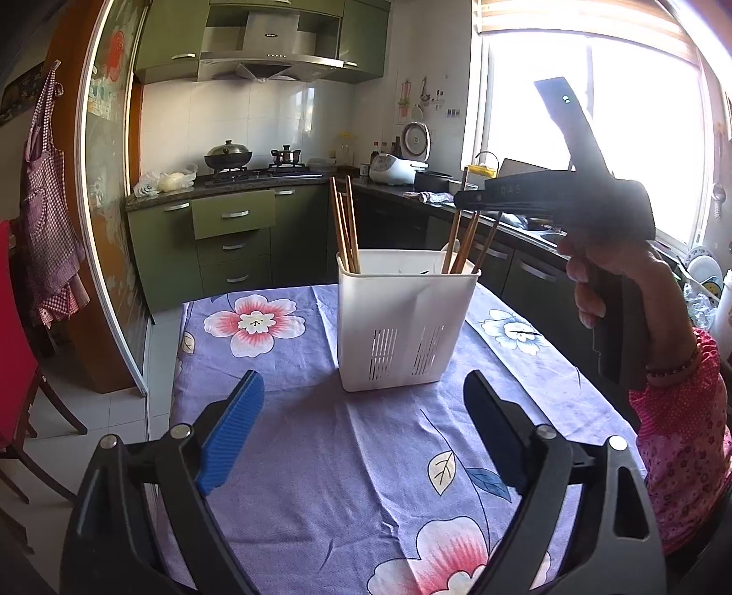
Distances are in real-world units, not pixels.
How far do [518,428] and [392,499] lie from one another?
0.651 ft

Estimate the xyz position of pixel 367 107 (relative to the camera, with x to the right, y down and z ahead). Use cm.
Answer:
(3.2, -158.4, 192.1)

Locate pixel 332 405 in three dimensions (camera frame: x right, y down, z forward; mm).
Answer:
(-35, 121, 310)

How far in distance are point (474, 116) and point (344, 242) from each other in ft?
5.477

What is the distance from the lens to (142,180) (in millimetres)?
1221

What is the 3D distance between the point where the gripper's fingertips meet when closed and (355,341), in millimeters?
156

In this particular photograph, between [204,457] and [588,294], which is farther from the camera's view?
[588,294]

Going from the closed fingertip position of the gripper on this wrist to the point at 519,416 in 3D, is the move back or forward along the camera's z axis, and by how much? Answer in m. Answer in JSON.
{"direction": "back", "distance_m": 0.051}

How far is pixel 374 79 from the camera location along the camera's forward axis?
174.6 centimetres

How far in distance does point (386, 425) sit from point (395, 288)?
15.3cm

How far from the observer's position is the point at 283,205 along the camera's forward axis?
63.39 inches

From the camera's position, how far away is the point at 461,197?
246 mm

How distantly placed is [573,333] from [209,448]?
2.976 feet

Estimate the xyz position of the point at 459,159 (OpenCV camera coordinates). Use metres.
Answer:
(0.583, -0.853, 1.483)

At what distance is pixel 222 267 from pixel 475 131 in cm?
177.9

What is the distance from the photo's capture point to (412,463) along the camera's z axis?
0.248 meters

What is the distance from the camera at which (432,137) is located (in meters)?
1.587

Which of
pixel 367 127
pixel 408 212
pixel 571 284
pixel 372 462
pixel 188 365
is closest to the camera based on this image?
pixel 372 462

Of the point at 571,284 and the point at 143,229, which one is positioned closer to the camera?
the point at 571,284

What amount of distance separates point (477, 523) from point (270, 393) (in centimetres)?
27.1

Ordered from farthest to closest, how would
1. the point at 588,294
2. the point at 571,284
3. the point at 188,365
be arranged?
the point at 571,284 → the point at 188,365 → the point at 588,294

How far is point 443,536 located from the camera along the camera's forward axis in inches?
6.94

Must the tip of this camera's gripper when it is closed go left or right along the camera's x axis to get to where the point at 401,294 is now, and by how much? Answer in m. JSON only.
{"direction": "right", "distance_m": 0.037}

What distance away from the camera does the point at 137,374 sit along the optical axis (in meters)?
0.943

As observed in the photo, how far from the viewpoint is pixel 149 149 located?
1.328 metres

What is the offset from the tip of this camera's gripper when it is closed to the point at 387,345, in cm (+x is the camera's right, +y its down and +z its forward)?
(2.6, 1.3, 16.6)

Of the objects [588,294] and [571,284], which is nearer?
[588,294]
